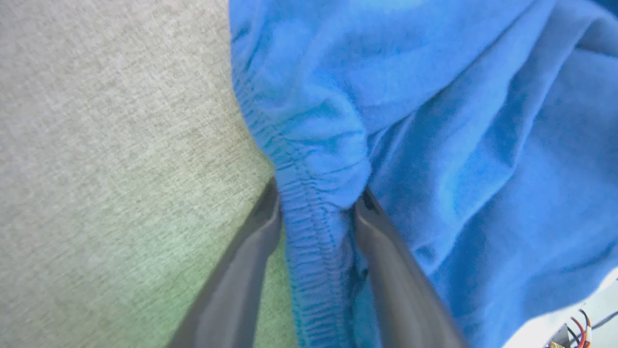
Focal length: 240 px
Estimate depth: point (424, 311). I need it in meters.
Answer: 0.059 meters
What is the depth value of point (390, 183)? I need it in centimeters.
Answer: 10.2 centimeters
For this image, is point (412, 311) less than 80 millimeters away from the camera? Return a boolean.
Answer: true
